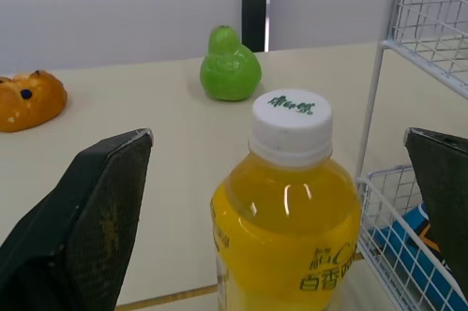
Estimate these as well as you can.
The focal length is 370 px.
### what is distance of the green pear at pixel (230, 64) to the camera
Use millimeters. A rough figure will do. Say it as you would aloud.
Four hundred twenty-seven millimetres.

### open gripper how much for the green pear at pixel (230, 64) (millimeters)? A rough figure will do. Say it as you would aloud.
Seventy-one millimetres.

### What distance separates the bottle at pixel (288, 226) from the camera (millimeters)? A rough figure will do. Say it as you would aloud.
One hundred twenty-nine millimetres.

